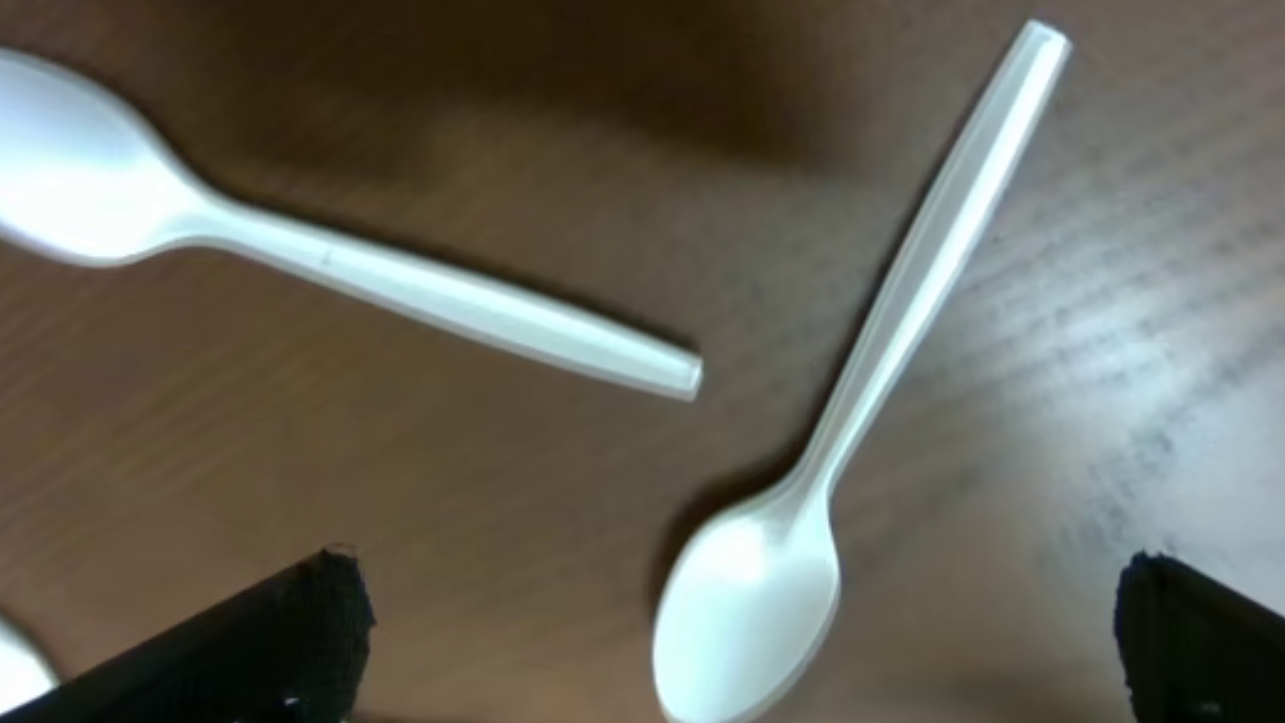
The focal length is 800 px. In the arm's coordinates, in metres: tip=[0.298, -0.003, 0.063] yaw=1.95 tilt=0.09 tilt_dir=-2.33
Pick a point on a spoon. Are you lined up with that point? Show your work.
Spoon: at (62, 173)
Going straight down, the gripper lands at: (744, 340)
Error right in the picture ≈ -0.134 m
Error up in the picture ≈ 0.033 m
Picture right, in the arm's axes = (cos(yaw), sin(yaw)) = (cos(1.95), sin(1.95)) = (-0.370, 0.929)
Picture up, in the arm's axes = (-sin(yaw), cos(yaw)) = (-0.929, -0.370)
Move = error right * picture right + error up * picture up = -0.134 * (-0.370, 0.929) + 0.033 * (-0.929, -0.370) = (0.019, -0.137) m
Goal = tip + move = (0.298, -0.003) + (0.019, -0.137) = (0.317, -0.140) m
Distance to move = sqrt(0.019^2 + (-0.137)^2) = 0.138 m
Lined up (within 0.02 m)? 0.138 >= 0.02, so no
